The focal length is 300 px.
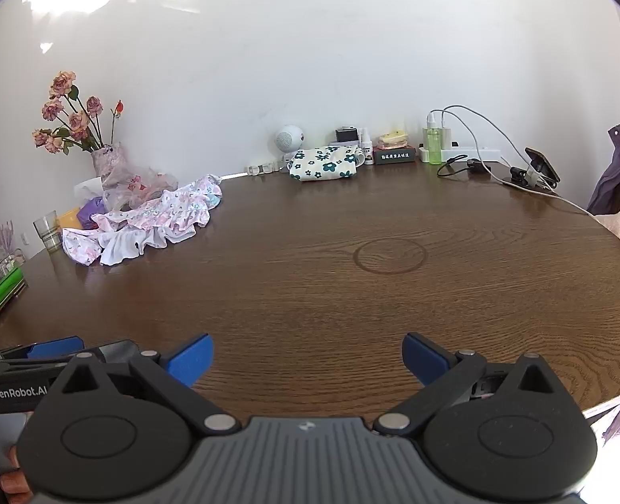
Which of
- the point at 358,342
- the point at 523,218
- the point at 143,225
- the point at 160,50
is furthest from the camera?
the point at 160,50

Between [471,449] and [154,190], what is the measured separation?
935 mm

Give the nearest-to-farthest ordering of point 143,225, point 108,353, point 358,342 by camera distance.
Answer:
point 108,353, point 358,342, point 143,225

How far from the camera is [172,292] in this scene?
1.019 ft

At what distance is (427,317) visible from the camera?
8.35 inches

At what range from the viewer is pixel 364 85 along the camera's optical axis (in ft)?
2.41

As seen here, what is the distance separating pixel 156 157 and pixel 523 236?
42.45 inches

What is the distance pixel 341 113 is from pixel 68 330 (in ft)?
2.65

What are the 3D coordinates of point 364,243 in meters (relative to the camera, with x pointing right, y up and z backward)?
(0.063, 0.010, -0.341)

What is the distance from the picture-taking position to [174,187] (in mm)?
834

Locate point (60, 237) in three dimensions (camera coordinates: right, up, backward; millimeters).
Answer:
(-750, 53, -665)

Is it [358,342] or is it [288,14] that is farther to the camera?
[288,14]

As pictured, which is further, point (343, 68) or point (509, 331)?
point (343, 68)

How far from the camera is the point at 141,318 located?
0.895 feet

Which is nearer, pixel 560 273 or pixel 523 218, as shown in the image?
pixel 560 273

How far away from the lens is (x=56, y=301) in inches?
13.54

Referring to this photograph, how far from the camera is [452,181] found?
517mm

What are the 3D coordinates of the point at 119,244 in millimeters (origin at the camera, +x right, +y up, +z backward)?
(-340, 16, -455)

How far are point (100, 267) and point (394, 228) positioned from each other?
0.48 m

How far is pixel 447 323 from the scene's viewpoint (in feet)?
0.66

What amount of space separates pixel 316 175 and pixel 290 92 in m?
0.34

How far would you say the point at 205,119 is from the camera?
852 millimetres

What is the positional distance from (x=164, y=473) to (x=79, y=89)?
4.703 ft
